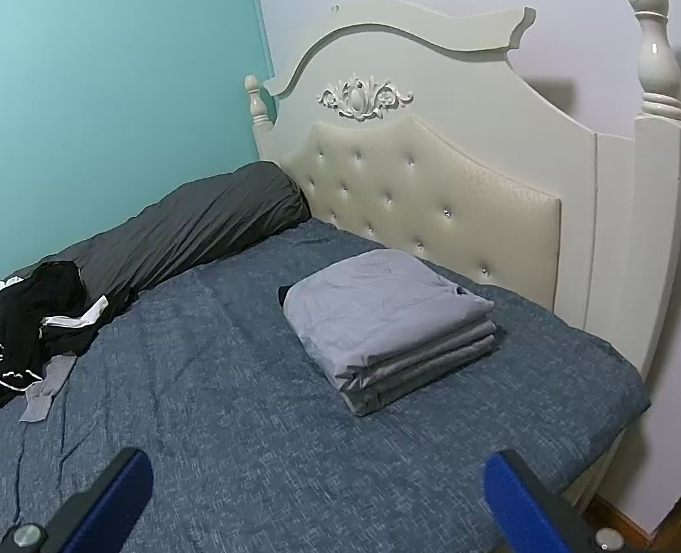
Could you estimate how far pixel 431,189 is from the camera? Estimated at 0.795 metres.
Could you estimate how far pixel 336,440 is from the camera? Estimated at 0.495 metres.
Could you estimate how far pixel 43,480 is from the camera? Estimated at 0.483 metres.
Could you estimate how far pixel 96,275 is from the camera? Estimated at 1.093 metres.
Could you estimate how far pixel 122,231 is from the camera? Estimated at 1.216 metres.
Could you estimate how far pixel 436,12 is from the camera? Estimated at 0.586 metres.
